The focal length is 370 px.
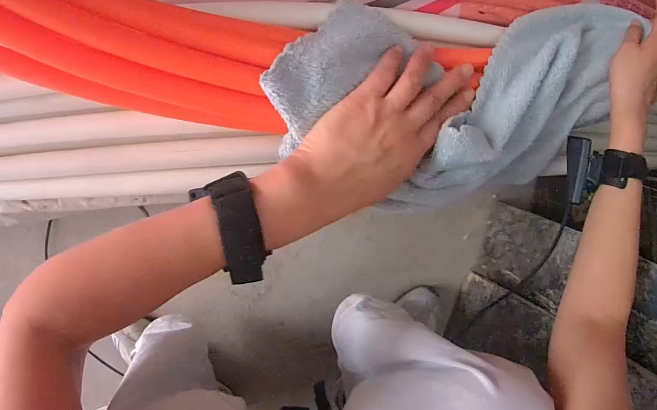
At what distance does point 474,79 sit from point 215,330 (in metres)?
0.469

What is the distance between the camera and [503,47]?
29.1 cm

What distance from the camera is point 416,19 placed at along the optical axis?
0.287m

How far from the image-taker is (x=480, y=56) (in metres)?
0.290

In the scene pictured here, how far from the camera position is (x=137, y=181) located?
0.319 metres

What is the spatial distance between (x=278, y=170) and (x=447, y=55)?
17.2 centimetres

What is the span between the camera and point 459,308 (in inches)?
22.49

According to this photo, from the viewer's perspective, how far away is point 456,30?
0.958 feet

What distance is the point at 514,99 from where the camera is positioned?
27.4 cm

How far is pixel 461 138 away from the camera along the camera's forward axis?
10.05 inches

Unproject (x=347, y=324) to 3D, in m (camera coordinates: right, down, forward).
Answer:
(0.026, 0.149, 0.449)

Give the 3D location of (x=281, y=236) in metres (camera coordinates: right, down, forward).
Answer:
(-0.030, 0.020, 0.236)

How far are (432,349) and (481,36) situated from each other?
0.274 m

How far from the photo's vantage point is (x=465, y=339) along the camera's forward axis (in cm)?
54.9

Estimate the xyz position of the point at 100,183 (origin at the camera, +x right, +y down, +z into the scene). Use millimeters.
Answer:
(-218, -19, 310)
